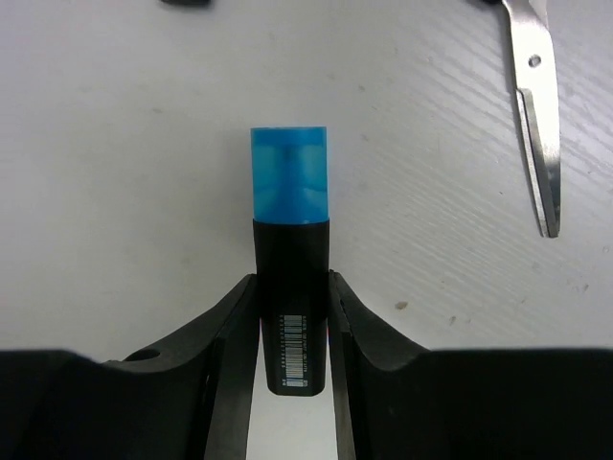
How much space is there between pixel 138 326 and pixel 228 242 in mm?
72

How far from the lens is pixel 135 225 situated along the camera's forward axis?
188 mm

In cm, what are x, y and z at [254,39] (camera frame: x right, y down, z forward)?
(-2.3, -8.2, 16.0)

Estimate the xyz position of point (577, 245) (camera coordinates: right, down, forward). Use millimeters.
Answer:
(115, 6, 160)

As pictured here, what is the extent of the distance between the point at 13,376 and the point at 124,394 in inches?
0.49

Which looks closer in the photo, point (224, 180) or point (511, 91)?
point (511, 91)

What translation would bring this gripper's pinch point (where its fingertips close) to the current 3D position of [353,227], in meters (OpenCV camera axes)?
(0.026, -0.022, 0.023)

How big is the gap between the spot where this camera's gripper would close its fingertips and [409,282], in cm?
5.8

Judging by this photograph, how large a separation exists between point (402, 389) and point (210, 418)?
1.61 inches

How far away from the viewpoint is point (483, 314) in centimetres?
17.3

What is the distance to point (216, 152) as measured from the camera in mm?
174

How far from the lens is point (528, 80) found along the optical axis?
0.15 meters

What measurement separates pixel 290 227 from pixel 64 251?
141 millimetres

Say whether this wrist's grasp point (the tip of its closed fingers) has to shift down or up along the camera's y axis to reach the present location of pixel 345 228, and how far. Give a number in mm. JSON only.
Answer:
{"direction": "up", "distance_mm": 21}

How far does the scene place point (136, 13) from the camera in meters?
0.16

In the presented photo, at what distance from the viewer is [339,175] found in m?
0.17

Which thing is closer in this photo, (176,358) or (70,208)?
(176,358)

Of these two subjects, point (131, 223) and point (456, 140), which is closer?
point (456, 140)

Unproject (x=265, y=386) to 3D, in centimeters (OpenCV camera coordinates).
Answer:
(-2.2, 8.1, 19.9)

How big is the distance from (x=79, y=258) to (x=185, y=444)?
0.17 meters

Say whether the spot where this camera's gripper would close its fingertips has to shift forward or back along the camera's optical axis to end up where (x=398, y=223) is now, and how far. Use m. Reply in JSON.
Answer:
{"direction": "forward", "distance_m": 0.020}

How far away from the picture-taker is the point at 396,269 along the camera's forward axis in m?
0.17

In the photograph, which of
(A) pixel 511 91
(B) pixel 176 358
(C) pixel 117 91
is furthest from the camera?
(C) pixel 117 91

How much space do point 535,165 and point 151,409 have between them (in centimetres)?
16.3

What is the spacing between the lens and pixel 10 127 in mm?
186

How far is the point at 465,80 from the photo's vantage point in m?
0.15

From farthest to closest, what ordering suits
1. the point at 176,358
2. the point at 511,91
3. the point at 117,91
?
the point at 117,91 → the point at 511,91 → the point at 176,358
